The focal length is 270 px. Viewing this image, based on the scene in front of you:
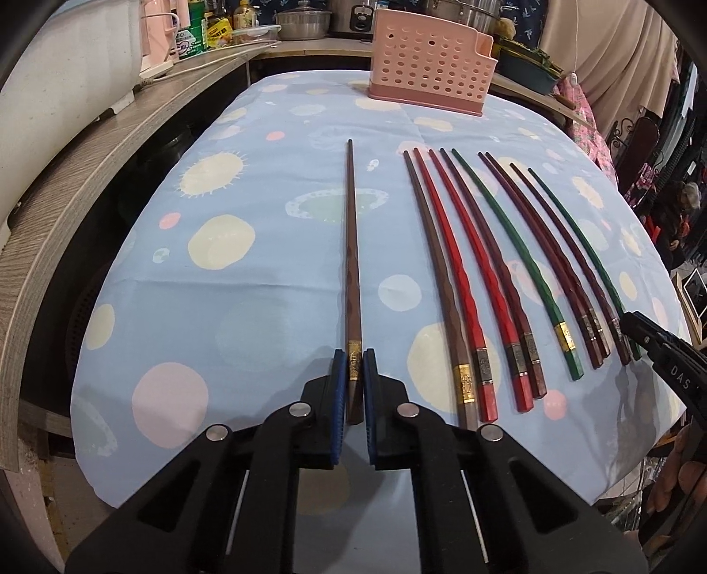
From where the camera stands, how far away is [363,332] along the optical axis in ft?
0.449

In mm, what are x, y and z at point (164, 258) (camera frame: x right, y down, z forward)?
(-130, -19, 152)

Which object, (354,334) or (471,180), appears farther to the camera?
(471,180)

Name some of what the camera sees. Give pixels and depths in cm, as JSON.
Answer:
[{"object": "brown wooden chopstick", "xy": [352, 247], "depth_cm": 16.5}]

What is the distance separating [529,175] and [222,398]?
34.6cm

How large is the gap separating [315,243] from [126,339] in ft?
0.449

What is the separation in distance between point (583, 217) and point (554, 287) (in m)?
0.149

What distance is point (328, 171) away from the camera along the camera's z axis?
0.208 m

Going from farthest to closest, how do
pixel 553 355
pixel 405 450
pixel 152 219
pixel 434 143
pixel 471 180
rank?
pixel 434 143
pixel 471 180
pixel 152 219
pixel 553 355
pixel 405 450

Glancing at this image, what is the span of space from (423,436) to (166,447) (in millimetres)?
122

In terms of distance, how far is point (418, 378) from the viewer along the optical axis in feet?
0.411

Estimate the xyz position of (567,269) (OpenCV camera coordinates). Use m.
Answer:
(0.170, -0.014, 0.168)

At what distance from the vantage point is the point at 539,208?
0.698ft

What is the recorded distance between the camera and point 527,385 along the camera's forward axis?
0.393ft

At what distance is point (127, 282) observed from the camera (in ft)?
0.457

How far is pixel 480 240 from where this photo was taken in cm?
17.3

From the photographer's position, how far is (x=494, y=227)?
0.187 m

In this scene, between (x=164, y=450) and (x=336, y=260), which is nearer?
(x=164, y=450)
